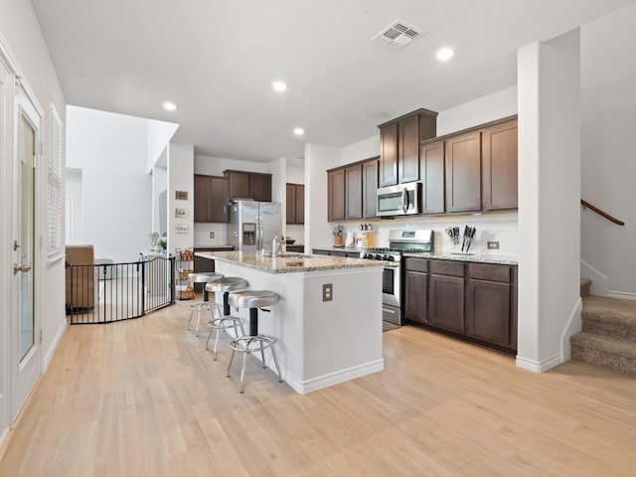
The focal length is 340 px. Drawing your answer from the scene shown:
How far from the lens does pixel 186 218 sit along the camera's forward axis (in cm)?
616

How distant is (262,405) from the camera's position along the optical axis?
225 cm

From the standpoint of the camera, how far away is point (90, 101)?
4.16 metres

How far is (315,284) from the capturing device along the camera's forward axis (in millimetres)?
2541

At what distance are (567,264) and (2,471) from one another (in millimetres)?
4132

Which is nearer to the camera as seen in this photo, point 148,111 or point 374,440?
point 374,440

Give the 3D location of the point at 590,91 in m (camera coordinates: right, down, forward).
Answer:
(3.19, -1.71, 3.96)

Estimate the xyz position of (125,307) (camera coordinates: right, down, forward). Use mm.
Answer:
(-2943, 1057, 5188)

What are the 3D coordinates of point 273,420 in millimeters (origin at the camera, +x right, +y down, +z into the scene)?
(-271, 1116, 2074)

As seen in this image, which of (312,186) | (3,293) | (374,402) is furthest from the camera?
(312,186)

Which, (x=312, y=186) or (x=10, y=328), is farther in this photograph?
(x=312, y=186)

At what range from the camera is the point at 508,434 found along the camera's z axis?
1.93 m

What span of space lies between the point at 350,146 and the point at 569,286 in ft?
13.4

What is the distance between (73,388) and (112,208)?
24.4 feet

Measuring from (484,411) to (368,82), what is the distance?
3180mm

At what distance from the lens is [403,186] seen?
457 cm

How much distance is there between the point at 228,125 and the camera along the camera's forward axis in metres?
5.08

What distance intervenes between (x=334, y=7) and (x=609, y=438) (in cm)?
321

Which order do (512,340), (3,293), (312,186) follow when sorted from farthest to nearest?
(312,186)
(512,340)
(3,293)

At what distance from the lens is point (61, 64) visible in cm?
323

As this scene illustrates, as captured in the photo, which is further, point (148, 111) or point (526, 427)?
point (148, 111)

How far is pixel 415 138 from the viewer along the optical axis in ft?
14.7

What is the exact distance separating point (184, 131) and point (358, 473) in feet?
17.2
